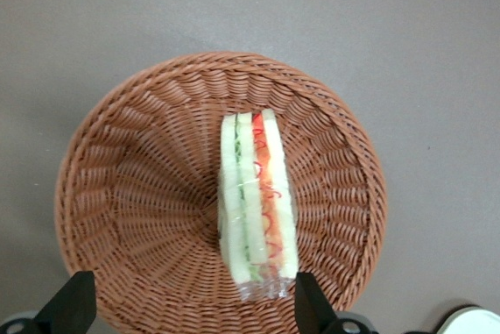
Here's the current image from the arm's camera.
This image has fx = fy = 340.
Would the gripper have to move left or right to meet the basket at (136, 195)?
left
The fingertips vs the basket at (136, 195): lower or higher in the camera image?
lower
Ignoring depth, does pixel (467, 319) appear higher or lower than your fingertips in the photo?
lower
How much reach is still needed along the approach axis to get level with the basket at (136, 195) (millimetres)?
175
